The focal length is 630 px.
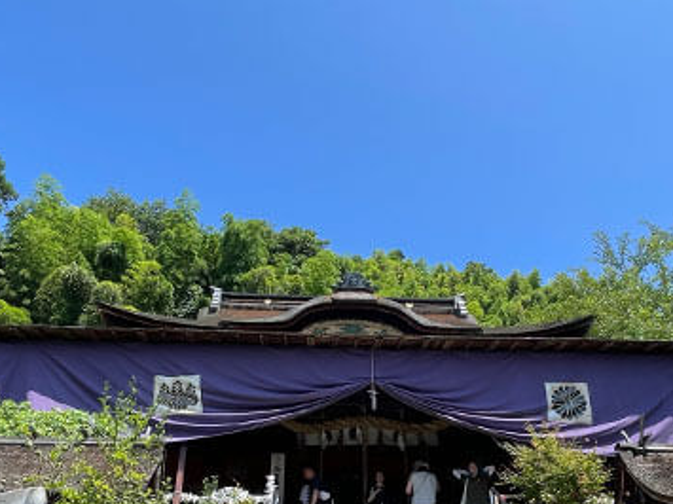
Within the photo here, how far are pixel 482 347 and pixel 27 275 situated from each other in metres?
26.5

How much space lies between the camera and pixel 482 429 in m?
10.8

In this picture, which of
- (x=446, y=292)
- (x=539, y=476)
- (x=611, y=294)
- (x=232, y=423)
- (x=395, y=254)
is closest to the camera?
(x=539, y=476)

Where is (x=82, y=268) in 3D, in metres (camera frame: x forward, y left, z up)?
(29.01, 11.49, -0.95)

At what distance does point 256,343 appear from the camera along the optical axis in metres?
11.6

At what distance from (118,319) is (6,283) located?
22579 mm

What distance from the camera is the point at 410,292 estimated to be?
1358 inches

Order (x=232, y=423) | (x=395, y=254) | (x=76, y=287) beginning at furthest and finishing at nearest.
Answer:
(x=395, y=254)
(x=76, y=287)
(x=232, y=423)

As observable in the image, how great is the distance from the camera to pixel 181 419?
34.5 feet

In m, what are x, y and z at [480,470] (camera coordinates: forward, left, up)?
(12.04, -2.89, -4.43)

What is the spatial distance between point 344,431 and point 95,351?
5.19 metres

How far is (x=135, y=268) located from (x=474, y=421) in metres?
24.1

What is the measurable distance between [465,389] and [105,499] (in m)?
8.09

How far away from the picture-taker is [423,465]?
36.5ft

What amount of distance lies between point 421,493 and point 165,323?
5.77m

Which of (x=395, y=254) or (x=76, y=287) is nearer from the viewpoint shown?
(x=76, y=287)

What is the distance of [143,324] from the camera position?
12206mm

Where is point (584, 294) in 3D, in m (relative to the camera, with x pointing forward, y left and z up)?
(23.88, -9.60, -1.79)

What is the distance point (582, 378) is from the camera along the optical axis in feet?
37.9

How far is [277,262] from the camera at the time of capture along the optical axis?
39.2 meters

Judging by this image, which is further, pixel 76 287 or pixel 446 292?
pixel 446 292

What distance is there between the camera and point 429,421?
12.5m

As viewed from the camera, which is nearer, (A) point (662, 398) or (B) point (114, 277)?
(A) point (662, 398)
